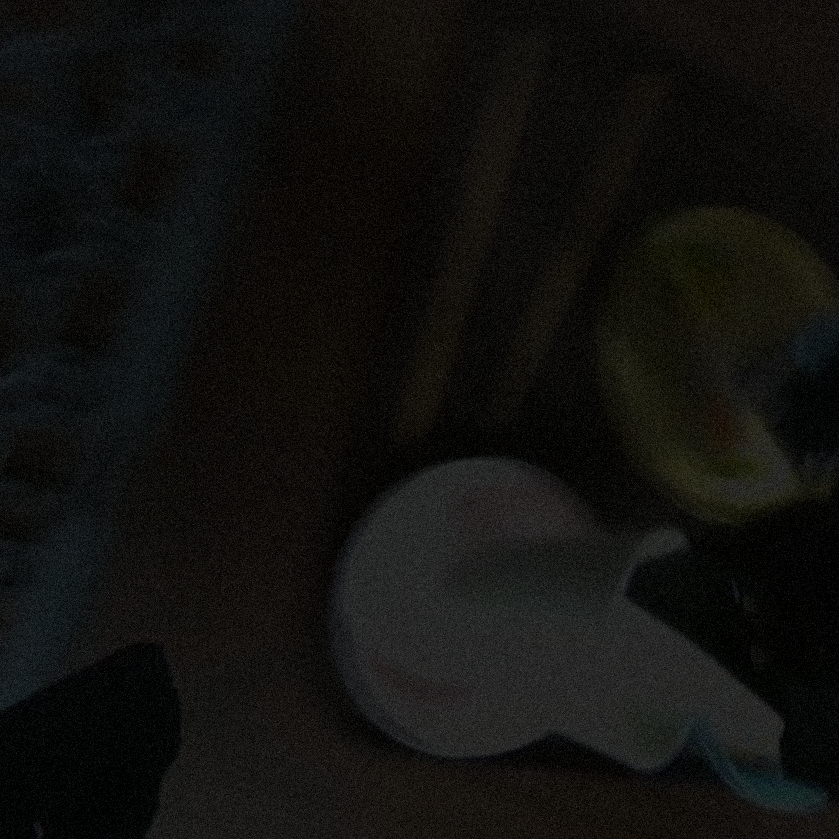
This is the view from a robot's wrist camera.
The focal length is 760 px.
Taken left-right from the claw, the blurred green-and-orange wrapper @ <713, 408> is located 106 mm to the right.
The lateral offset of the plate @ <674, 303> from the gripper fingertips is 83 mm to the right.
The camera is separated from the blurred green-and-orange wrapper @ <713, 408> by 432 mm.
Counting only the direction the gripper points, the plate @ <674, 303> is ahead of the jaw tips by 343 mm.
